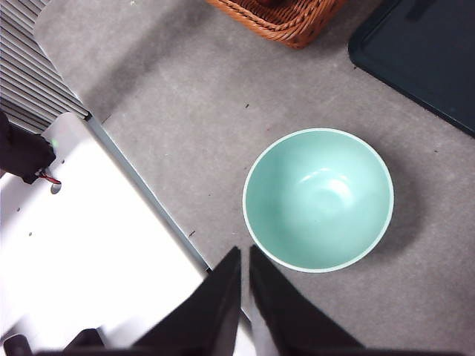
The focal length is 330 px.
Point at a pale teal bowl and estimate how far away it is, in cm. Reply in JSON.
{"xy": [319, 194], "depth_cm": 32.2}
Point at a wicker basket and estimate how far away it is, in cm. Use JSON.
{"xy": [294, 22], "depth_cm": 31.9}
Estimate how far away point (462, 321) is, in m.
0.252
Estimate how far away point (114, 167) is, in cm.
43.1
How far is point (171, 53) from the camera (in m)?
0.458
